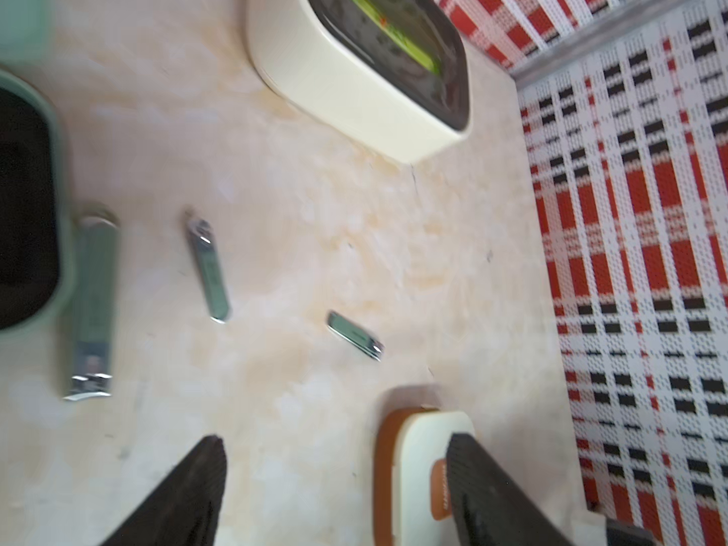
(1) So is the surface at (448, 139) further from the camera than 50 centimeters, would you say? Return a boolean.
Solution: False
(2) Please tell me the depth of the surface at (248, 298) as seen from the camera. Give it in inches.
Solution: 8.2 inches.
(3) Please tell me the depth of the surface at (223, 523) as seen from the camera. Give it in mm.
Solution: 183 millimeters.
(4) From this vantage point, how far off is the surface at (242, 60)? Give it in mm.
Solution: 227 millimeters.
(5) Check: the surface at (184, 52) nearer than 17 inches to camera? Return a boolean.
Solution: True
